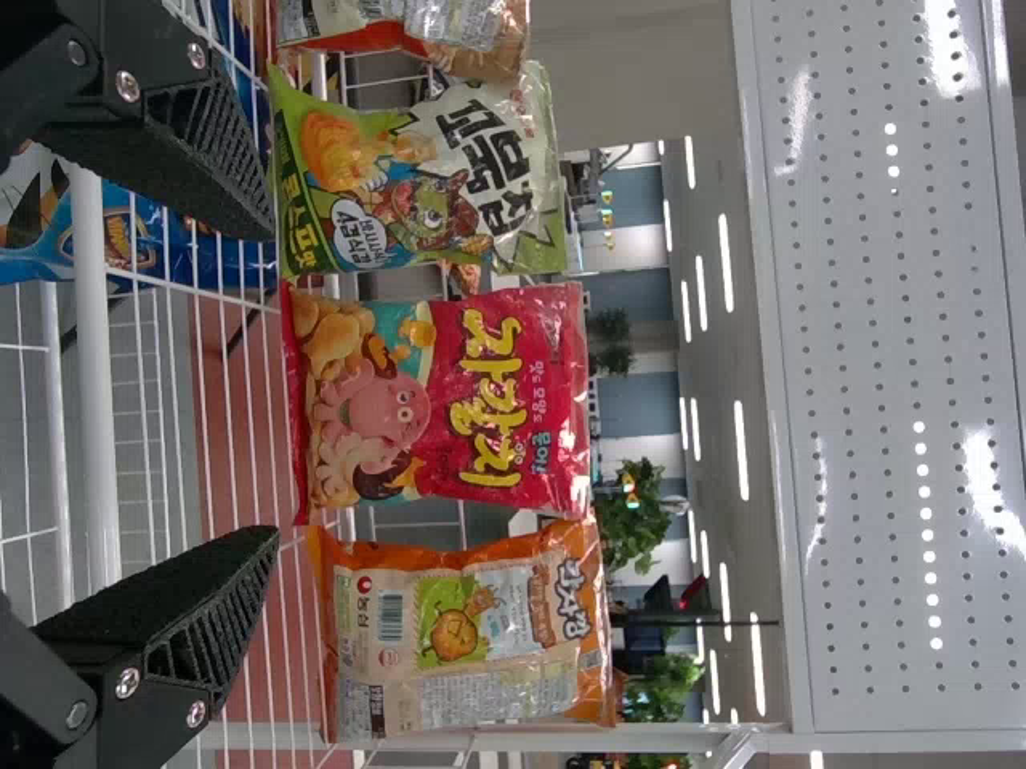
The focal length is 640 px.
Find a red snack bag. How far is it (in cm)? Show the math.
Pixel: (422, 399)
Opposite edges: (290, 402), (585, 397)
Apparent size = sqrt((585 - 290)^2 + (402 - 397)^2) = 295 px
True size: about 21.3 cm
Distance from the camera = focal length * true size / apparent size = 640 * 21.3 / 295 = 46.2 cm
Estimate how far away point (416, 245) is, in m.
0.458
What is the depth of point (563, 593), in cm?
46.6
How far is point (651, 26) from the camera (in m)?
1.570
